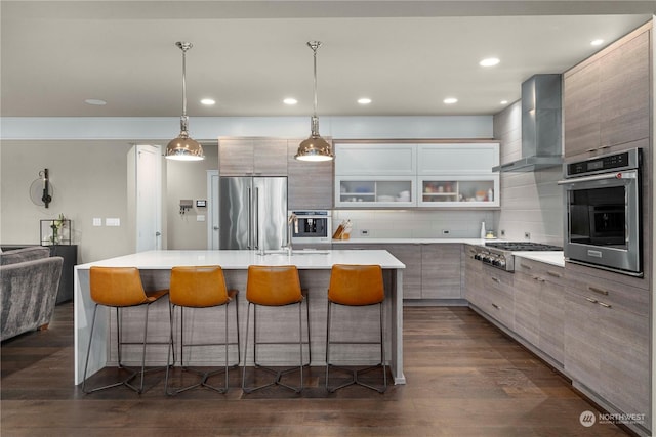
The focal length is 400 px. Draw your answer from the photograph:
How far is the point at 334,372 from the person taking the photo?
125 inches

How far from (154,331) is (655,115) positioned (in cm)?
369

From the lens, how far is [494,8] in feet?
6.88

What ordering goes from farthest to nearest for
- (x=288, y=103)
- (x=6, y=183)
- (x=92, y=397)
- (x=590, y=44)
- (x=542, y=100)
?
(x=6, y=183) > (x=288, y=103) > (x=542, y=100) > (x=590, y=44) > (x=92, y=397)

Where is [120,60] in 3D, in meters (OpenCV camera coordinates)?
(-1.87, -1.42, 3.62)

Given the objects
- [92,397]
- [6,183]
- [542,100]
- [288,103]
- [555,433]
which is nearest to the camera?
[555,433]

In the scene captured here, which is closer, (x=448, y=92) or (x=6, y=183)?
(x=448, y=92)

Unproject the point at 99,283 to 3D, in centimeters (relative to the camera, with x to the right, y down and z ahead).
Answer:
(-161, 46, 284)

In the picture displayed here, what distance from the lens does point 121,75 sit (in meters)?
3.97

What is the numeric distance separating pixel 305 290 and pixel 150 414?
1331mm

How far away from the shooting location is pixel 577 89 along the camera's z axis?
2.87 meters

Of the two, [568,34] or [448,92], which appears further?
[448,92]

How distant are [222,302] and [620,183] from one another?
2639 millimetres

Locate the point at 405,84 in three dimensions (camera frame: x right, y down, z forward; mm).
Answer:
(826, -1434, 4289)

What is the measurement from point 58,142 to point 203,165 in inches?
91.6

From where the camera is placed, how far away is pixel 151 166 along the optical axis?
6.89 m

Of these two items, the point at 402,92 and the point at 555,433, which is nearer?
the point at 555,433

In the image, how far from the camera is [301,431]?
2.32 meters

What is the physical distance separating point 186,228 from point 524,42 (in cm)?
634

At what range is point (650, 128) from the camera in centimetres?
220

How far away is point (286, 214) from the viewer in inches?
216

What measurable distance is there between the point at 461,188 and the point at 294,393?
12.7 feet

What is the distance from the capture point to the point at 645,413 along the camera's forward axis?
2.18 metres
